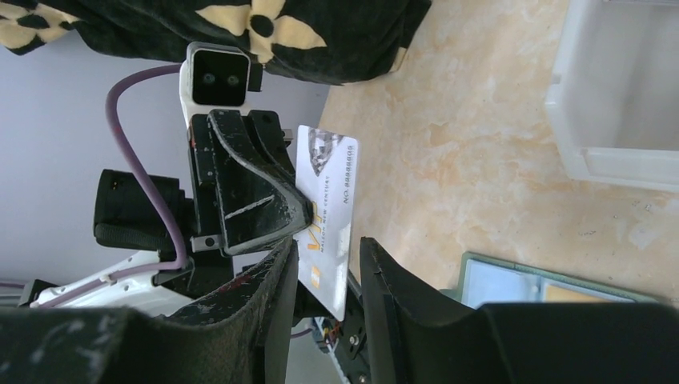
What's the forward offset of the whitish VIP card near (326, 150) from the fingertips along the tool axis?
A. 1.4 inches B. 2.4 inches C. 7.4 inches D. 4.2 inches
A. 1.4 inches
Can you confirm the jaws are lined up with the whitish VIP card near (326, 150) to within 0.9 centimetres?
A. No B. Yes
A. No
